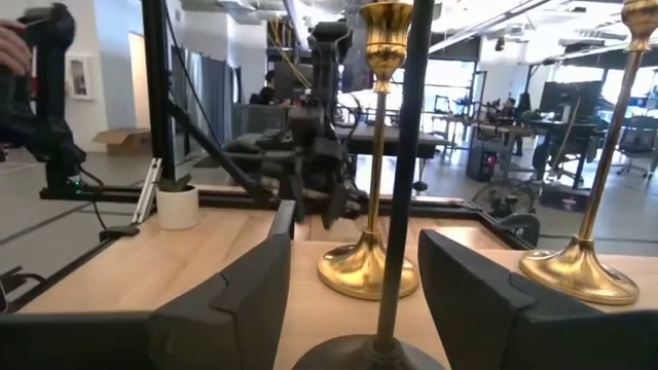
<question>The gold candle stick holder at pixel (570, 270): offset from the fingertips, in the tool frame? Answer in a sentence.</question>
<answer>It's 15.3 cm to the right, 7.5 cm down and 9.3 cm forward in the gripper's frame.</answer>
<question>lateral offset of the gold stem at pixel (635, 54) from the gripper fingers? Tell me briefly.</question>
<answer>17.3 cm to the right.</answer>
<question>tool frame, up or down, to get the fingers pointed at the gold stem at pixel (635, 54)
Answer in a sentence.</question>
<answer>To aim directly at the gold stem at pixel (635, 54), the end effector must shift, in its own frame, up.</answer>
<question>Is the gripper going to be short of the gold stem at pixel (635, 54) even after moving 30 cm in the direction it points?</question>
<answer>No.</answer>
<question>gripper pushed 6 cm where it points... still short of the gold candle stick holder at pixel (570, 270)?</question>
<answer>Yes.</answer>
